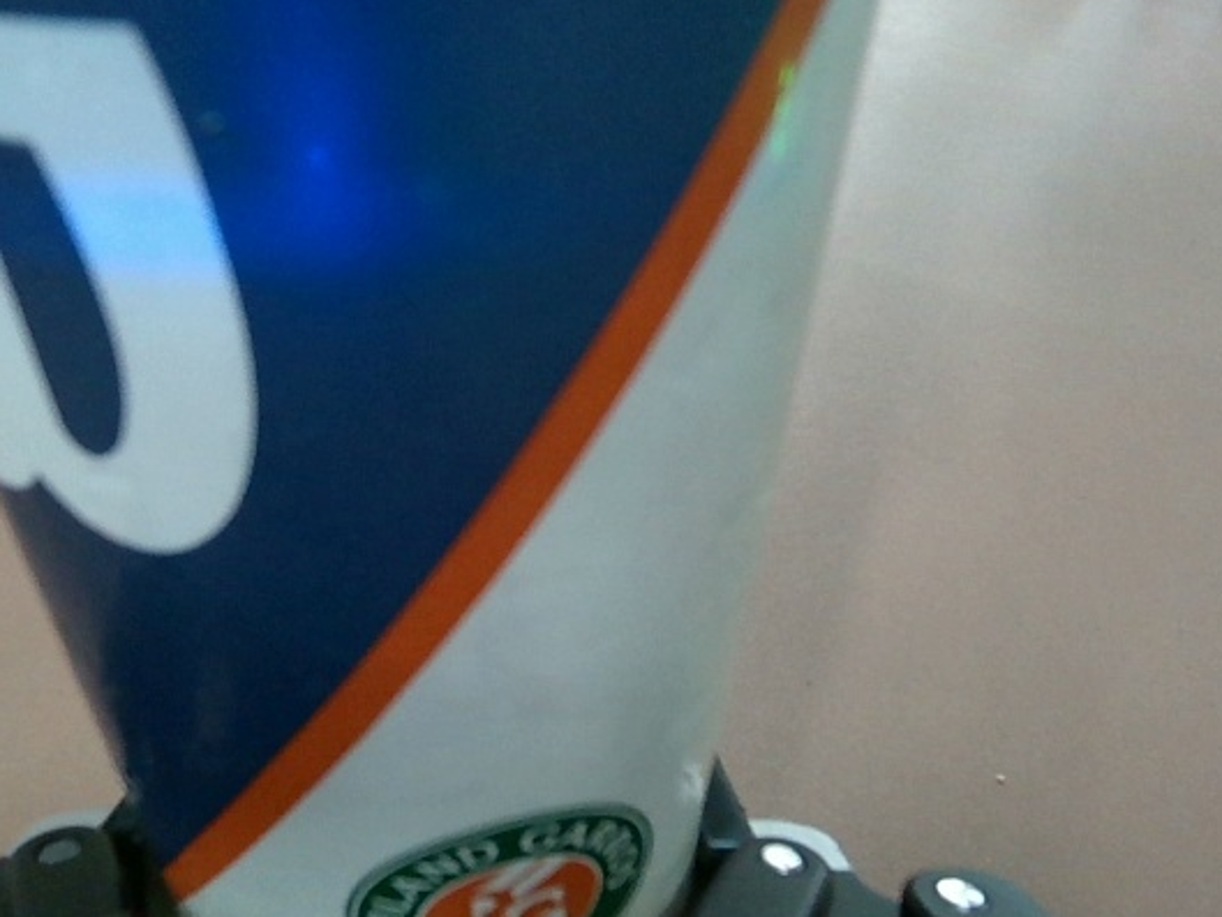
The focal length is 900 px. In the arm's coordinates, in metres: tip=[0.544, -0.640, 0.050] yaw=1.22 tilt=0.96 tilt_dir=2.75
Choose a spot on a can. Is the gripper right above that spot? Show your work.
Can: at (354, 243)
Where the gripper would land: (448, 914)
Error right in the picture ≈ -0.004 m
Error up in the picture ≈ -0.036 m (measured in the arm's xy plane; from this camera angle, the point appears above the landing spot)
Picture right, in the arm's axes = (cos(yaw), sin(yaw)) = (cos(1.22), sin(1.22)) = (0.344, 0.939)
Picture up, in the arm's axes = (-sin(yaw), cos(yaw)) = (-0.939, 0.344)
Move = error right × picture right + error up × picture up = -0.004 × (0.344, 0.939) + (-0.036) × (-0.939, 0.344) = (0.032, -0.016) m
Goal = tip + move = (0.544, -0.640) + (0.032, -0.016) = (0.576, -0.656) m
Distance to move = √(0.032² + (-0.016)²) = 0.036 m
Lined up (within 0.02 m)? 0.036 ≥ 0.02, so no
